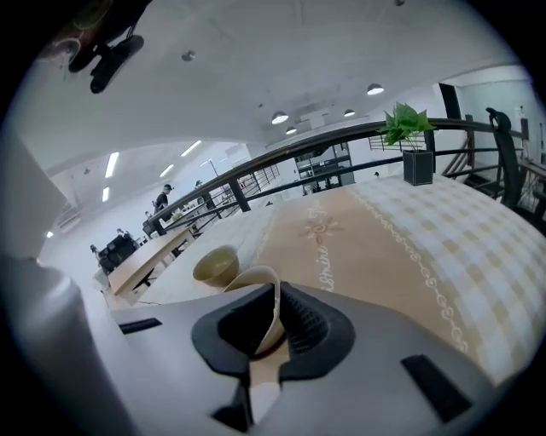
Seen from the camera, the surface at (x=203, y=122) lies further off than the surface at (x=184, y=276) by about 1969 millimeters.
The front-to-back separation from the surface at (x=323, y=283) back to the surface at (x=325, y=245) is 79 millimeters.
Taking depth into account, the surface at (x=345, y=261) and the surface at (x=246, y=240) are 304 millimeters apart.
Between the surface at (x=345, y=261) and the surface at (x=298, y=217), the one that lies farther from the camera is the surface at (x=298, y=217).
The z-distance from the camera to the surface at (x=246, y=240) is 413 millimeters.
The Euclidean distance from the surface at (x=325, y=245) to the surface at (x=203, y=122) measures 3545 millimeters.
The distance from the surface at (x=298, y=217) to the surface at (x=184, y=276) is 417 millimeters.
